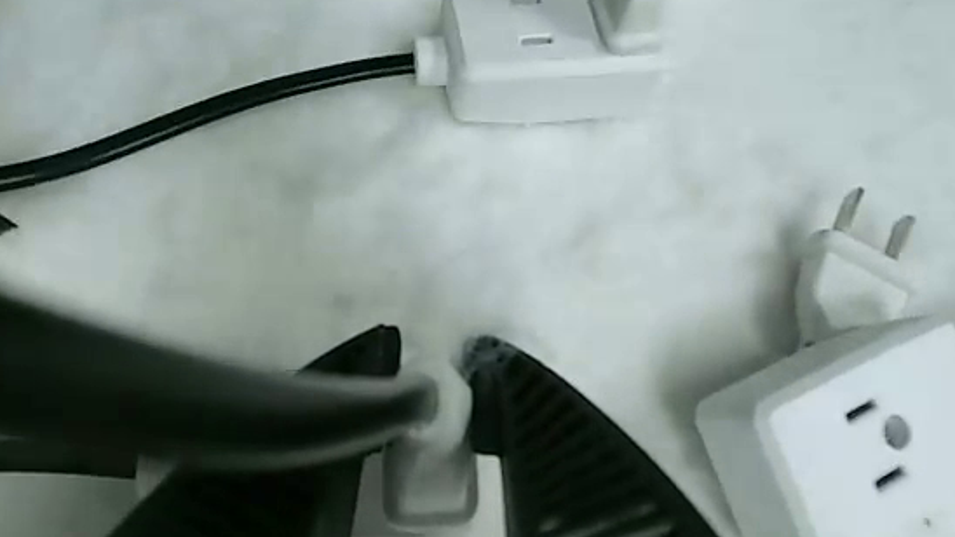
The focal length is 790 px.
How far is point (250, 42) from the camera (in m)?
0.193
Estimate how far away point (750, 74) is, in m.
0.203
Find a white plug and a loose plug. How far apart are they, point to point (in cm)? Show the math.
White plug: at (429, 489), depth ≈ 12.0 cm
Loose plug: at (844, 271), depth ≈ 16.7 cm
Difference across the image ≈ 9.2 cm
Depth difference = 16.7 - 12.0 = 4.7 cm
Straight-line distance = √(difference across the image² + depth difference²) = √(9.2² + 4.7²) = 10.3 cm
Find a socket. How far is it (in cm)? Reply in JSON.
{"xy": [865, 438], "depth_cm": 13.7}
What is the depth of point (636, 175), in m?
0.185
